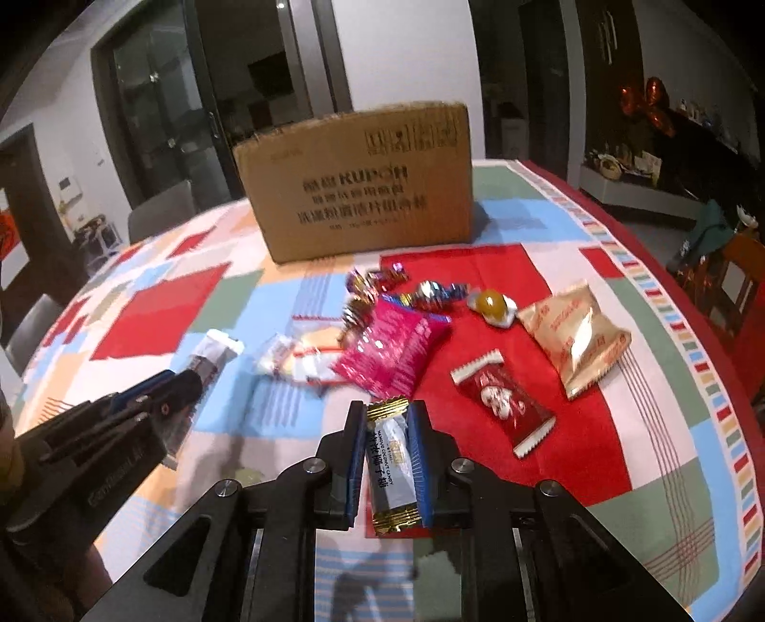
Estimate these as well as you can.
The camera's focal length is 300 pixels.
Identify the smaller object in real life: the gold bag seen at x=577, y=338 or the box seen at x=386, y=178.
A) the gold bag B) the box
A)
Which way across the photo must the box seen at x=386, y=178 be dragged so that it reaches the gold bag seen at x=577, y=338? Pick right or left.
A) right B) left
A)
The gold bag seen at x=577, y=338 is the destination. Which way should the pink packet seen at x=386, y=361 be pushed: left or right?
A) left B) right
B)
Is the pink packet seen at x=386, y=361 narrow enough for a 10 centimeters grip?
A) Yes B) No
A)
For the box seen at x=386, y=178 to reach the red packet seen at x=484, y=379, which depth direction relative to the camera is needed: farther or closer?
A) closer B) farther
A)
